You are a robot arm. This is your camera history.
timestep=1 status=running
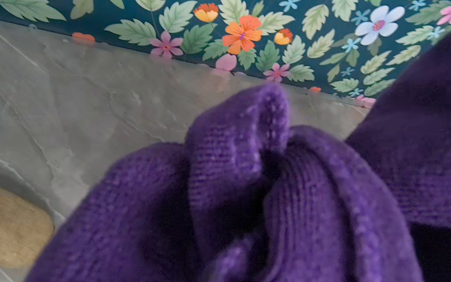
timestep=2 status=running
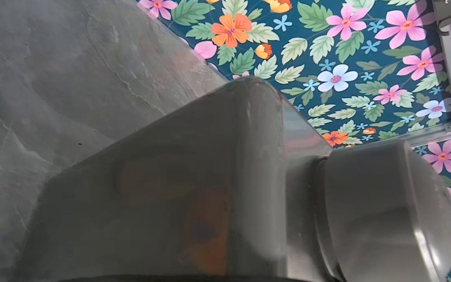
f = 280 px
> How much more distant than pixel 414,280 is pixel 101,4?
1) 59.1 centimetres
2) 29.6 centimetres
2)
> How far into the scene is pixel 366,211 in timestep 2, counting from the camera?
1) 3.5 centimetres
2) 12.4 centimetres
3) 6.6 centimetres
2)
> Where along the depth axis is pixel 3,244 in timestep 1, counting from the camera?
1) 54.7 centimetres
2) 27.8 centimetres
2)
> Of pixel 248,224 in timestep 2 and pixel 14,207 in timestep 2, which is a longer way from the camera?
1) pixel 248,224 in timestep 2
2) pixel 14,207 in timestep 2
2)
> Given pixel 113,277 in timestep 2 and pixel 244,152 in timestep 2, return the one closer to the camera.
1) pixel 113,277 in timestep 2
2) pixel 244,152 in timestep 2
2)
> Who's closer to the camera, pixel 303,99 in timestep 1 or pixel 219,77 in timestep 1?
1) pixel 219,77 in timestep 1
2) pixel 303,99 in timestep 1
1)
